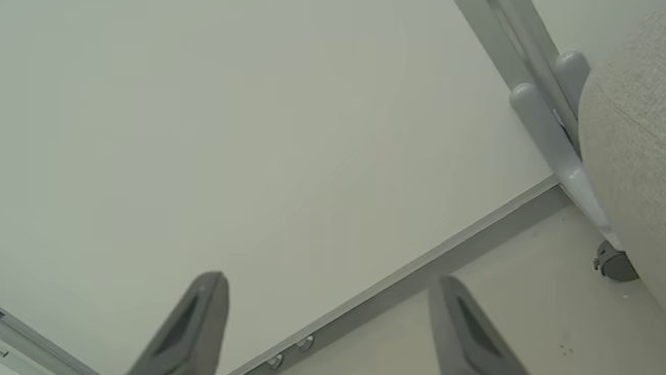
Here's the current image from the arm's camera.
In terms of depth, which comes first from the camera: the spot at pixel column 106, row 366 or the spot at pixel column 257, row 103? the spot at pixel column 257, row 103
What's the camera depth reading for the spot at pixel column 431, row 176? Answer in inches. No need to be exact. 32 inches
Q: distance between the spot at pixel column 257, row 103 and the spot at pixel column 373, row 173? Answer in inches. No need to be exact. 8 inches
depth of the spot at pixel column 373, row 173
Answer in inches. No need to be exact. 32 inches
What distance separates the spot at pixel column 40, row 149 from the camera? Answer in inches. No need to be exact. 30 inches
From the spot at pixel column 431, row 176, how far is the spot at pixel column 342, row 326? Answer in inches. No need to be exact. 15 inches
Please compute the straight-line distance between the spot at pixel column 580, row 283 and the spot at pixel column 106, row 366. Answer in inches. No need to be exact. 35 inches
